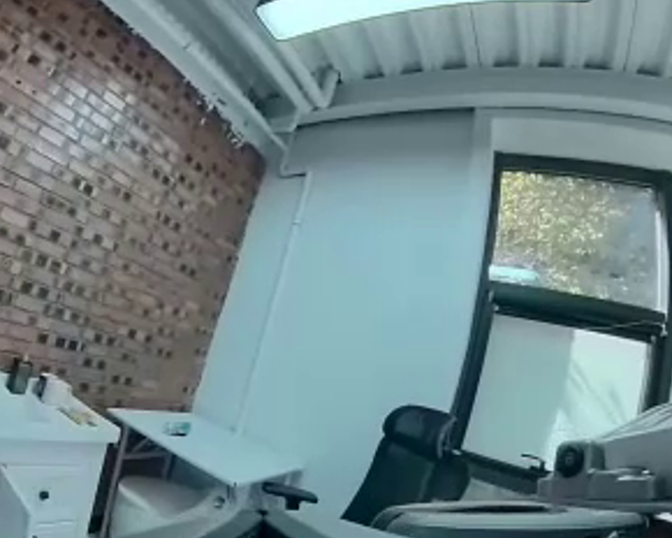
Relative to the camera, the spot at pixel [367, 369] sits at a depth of 5.4ft.
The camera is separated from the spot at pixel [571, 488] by 0.5ft.
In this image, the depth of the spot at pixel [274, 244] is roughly 7.0ft.
